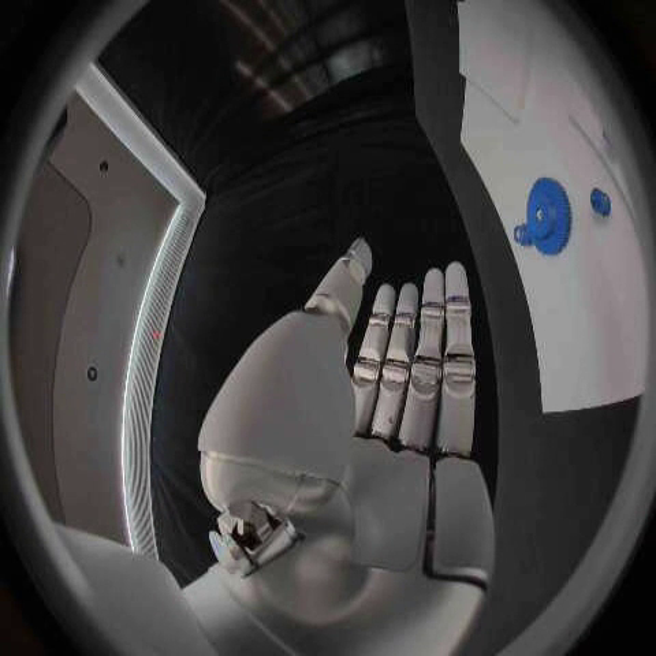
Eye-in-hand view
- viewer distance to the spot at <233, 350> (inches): 35.6
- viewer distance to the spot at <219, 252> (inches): 44.9
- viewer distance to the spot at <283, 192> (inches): 40.0
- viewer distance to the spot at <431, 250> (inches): 25.6
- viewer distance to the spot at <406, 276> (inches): 26.2
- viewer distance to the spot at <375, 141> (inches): 33.7
